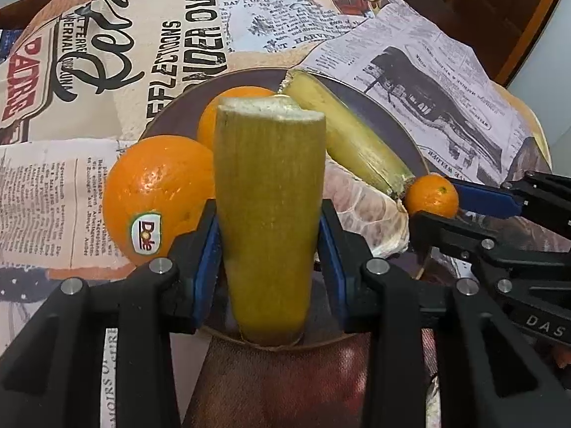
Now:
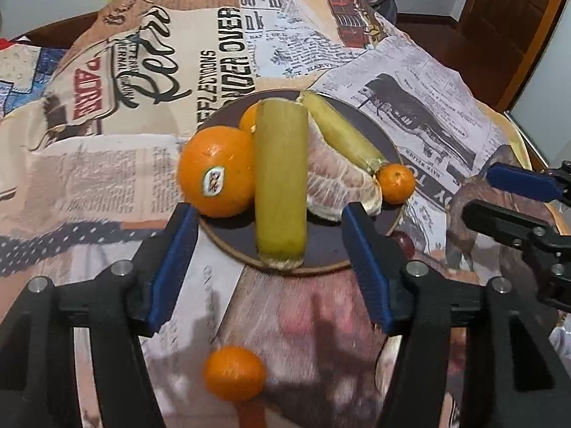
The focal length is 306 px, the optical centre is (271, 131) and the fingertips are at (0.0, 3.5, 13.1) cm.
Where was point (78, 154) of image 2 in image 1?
out of view
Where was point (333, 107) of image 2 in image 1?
[333, 94]
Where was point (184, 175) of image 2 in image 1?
[109, 216]
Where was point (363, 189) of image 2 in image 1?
[385, 221]
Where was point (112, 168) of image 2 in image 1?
[36, 189]
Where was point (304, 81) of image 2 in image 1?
[291, 56]
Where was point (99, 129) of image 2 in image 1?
[26, 133]
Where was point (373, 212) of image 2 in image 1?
[398, 249]
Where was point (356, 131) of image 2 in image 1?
[368, 130]
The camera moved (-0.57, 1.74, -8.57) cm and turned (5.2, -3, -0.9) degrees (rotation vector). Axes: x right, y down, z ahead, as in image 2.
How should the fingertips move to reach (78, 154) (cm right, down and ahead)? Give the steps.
In image 1: out of view, so can't triangulate
Estimated depth ~ 24.6 cm
Right of the camera ~ -18.2 cm
Down from the camera ~ 2.2 cm
Offset = (right, down, depth) - fingertips = (-18.2, 2.2, 24.6) - (0.0, 3.5, 13.1) = (-18.2, -1.3, 11.5) cm
Between the fingers? no
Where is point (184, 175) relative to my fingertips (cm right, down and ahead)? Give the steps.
In image 1: (109, 216)
Lens distortion: too large to triangulate
Estimated depth ~ 20.2 cm
Right of the camera ~ -6.0 cm
Down from the camera ~ 3.0 cm
Offset = (right, down, depth) - fingertips = (-6.0, 3.0, 20.2) - (0.0, 3.5, 13.1) = (-6.0, -0.5, 7.1) cm
Between the fingers? no
